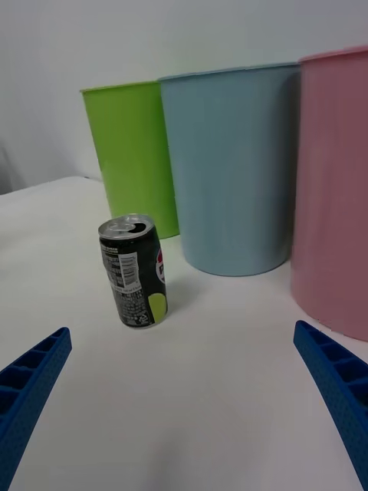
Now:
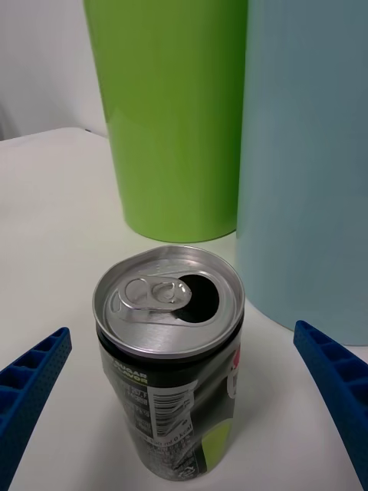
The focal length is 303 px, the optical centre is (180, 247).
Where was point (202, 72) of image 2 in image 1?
[151, 139]
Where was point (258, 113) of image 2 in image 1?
[172, 159]
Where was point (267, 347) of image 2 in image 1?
[194, 280]
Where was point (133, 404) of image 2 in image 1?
[115, 268]
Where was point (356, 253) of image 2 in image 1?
[223, 219]
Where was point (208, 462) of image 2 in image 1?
[155, 317]
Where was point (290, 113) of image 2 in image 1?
[182, 158]
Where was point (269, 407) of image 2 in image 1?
[189, 302]
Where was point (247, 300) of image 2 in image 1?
[186, 263]
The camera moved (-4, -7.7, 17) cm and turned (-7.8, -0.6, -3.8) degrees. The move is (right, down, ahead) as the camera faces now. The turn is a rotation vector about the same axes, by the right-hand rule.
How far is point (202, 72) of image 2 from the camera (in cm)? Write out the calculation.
Match in image 1: (151, 139)
Lens distortion: small
Corrected for the turn = (151, 139) rotated by (7.8, 0.6, 3.8) degrees = (162, 88)
Parallax in x = 162 - 202 = -40 px
Pixels from centre = 162 - 180 = -18 px
Depth = (focal length * move right - pixels from centre * move ahead) / parallax = (303 * (-4) - (-18) * 17) / (-40) = (-1212 - (-306)) / (-40) = -906 / (-40) = 22.6 cm
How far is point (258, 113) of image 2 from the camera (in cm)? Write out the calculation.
Match in image 1: (172, 159)
Lens distortion: small
Corrected for the turn = (172, 159) rotated by (7.8, 0.6, 3.8) degrees = (182, 112)
Parallax in x = 182 - 258 = -76 px
Pixels from centre = 182 - 180 = 2 px
Depth = (focal length * move right - pixels from centre * move ahead) / parallax = (303 * (-4) - 2 * 17) / (-76) = (-1212 - 34) / (-76) = -1246 / (-76) = 16.4 cm
